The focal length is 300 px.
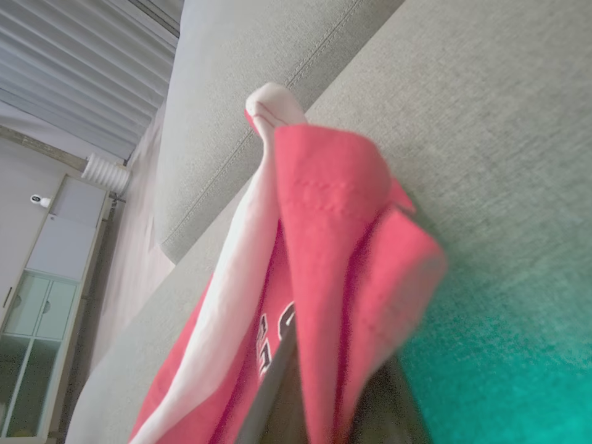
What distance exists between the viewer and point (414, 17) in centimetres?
16.9

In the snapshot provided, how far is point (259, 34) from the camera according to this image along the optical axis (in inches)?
16.97

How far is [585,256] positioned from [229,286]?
4.07 inches

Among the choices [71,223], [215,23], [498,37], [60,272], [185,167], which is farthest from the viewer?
[71,223]

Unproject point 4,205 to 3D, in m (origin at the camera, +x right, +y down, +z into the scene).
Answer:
(-2.308, -0.130, 2.622)

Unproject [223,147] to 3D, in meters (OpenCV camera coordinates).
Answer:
(-0.096, -0.100, 0.435)

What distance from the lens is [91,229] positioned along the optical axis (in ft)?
8.351

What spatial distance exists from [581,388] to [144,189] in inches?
109.86

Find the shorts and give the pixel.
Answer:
(333, 246)

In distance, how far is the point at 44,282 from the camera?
6.827 feet

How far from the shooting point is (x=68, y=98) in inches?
131.64

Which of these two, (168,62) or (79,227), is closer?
(79,227)

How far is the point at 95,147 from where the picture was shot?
3.693 m

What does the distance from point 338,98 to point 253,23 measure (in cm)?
35.1

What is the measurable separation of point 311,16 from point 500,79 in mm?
322

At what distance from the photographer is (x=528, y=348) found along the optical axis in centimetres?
6.6

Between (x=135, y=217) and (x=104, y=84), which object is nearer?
(x=135, y=217)

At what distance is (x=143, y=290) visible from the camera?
5.405 ft
